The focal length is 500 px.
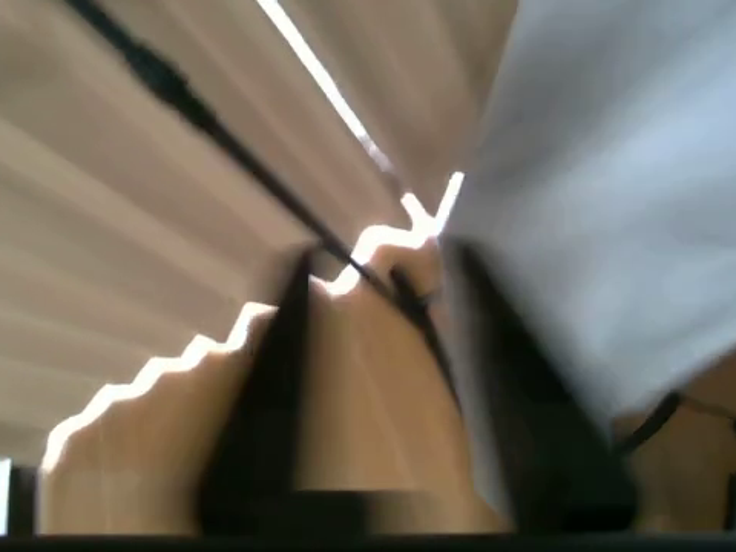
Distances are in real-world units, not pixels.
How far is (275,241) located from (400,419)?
17.67 inches

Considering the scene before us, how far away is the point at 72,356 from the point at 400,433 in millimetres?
752

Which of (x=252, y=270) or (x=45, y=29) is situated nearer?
(x=45, y=29)

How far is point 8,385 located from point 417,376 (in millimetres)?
929

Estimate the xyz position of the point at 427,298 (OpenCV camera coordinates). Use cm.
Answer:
(12.6, 4.6, 109.8)

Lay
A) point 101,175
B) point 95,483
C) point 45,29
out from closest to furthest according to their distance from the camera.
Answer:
point 45,29, point 101,175, point 95,483

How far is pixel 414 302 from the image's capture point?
1.088 meters

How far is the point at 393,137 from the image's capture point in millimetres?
901

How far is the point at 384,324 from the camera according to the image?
1.100 meters

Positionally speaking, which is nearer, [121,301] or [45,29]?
[45,29]

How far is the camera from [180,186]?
0.845 meters

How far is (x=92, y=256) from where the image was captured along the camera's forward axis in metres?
0.892

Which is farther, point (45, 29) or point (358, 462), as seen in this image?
point (358, 462)

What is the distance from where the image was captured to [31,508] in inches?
53.51

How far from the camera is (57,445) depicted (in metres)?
1.412

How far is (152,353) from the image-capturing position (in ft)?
3.940

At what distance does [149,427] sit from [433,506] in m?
0.795

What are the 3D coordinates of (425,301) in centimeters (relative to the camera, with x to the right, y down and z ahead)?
(12.1, 5.3, 108.7)

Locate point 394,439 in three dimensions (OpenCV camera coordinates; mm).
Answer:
(51, 324, 997)

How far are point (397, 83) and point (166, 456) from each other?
1048mm

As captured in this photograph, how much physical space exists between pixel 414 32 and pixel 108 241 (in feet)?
2.092

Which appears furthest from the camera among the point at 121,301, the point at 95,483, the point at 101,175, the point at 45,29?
the point at 95,483

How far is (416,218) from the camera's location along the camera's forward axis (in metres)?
1.105
